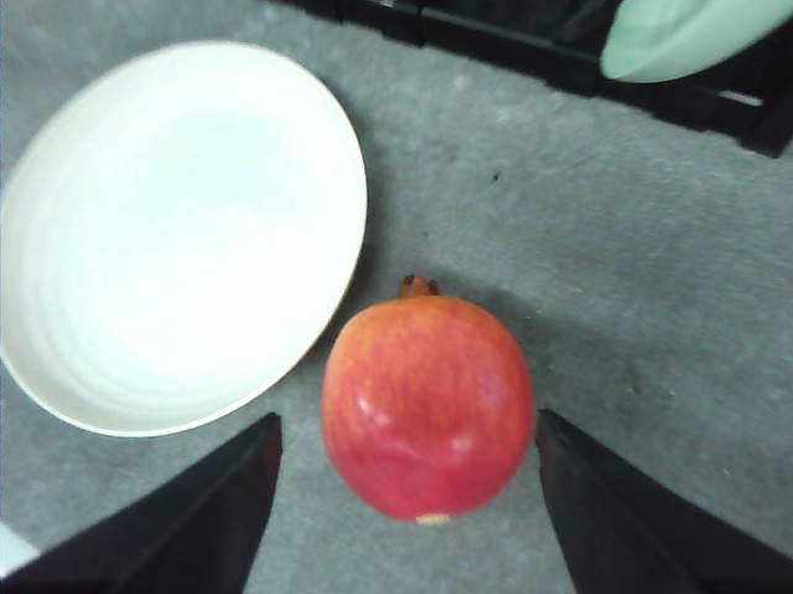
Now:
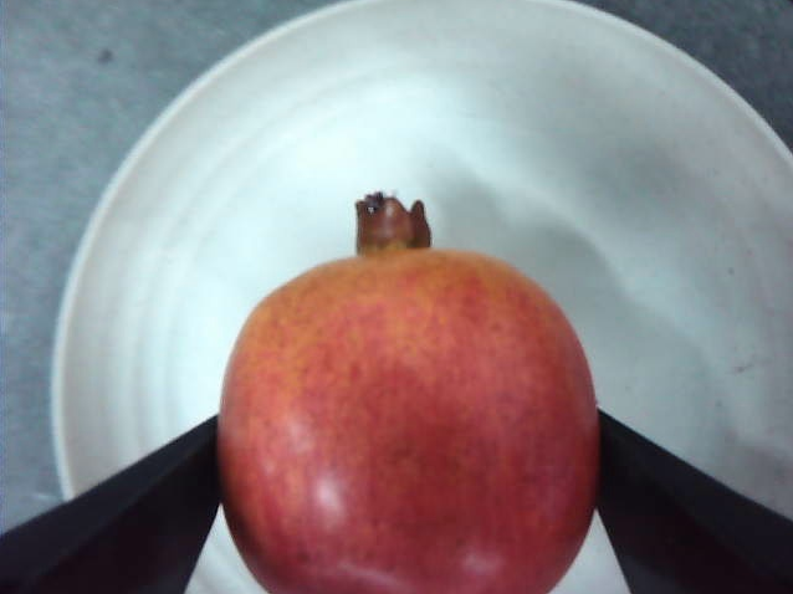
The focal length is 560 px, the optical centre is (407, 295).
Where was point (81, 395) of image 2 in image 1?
[7, 312]
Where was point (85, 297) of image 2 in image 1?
[2, 261]
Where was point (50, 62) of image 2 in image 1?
out of view
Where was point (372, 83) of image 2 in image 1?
[131, 114]
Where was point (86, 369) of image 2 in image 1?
[8, 299]
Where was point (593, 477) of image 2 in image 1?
on the gripper
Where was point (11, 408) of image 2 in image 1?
out of view
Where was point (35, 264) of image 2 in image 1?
out of view
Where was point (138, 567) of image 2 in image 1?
on the gripper
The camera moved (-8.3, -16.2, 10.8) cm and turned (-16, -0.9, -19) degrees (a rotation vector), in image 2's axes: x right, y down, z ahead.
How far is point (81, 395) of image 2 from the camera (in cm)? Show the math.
Same point in image 1: (7, 312)
Lens distortion: small
Corrected for the turn = (7, 312) rotated by (16, 0.9, 19) degrees = (38, 16)
Disparity in y = 16 - 395 = -379 px
Pixels from centre = 16 - 295 = -279 px
Depth = (focal length * move down - pixels from centre * move ahead) / disparity = (560 * (-16.2) - (-279) * 10.8) / (-379) = (-9072 - (-3013.2)) / (-379) = -6058.8 / (-379) = 16.0 cm
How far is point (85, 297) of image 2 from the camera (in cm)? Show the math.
Same point in image 1: (2, 261)
Lens distortion: small
Corrected for the turn = (2, 261) rotated by (16, 0.9, 19) degrees = (41, -43)
Disparity in y = -43 - 297 = -340 px
Pixels from centre = -43 - 295 = -338 px
Depth = (focal length * move down - pixels from centre * move ahead) / disparity = (560 * (-16.2) - (-338) * 10.8) / (-340) = (-9072 - (-3650.4)) / (-340) = -5421.6 / (-340) = 15.9 cm
